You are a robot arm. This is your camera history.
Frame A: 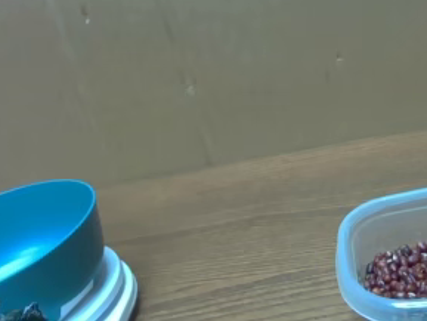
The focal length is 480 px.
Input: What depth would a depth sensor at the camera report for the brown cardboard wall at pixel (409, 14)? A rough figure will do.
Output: 21in.
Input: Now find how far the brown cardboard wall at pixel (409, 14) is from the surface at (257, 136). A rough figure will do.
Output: 9in.
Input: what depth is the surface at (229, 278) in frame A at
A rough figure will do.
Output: 17in.
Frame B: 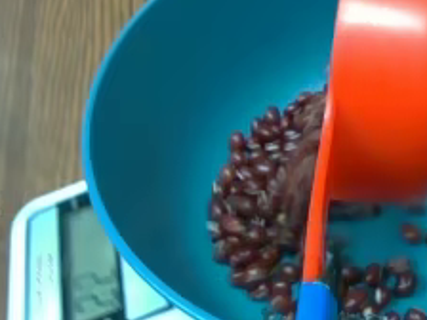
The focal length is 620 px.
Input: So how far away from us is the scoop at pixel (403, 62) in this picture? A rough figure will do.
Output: 4in.
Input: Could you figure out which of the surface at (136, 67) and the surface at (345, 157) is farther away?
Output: The surface at (136, 67).
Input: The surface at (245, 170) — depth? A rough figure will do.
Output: 8in.
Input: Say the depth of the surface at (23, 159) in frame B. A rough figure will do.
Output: 13in.
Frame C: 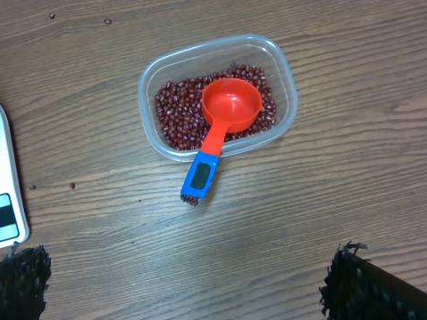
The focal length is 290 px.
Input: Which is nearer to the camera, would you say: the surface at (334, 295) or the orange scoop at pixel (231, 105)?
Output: The surface at (334, 295).
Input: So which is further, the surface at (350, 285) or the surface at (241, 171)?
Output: The surface at (241, 171).
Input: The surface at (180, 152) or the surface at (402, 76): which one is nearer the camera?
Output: The surface at (180, 152).
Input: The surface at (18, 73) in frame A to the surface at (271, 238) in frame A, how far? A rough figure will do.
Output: 16in.
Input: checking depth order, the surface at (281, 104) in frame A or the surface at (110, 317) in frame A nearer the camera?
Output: The surface at (110, 317) in frame A.
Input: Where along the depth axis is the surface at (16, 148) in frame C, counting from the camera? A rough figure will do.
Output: 14in.
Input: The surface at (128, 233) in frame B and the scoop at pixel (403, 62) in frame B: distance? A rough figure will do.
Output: 3in.
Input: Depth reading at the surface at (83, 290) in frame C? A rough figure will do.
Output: 13in.
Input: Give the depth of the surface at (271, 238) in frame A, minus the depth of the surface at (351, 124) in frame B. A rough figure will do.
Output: 14in.
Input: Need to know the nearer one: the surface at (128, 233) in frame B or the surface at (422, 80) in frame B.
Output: The surface at (422, 80) in frame B.
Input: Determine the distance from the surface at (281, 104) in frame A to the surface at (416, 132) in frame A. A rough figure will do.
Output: 7in.
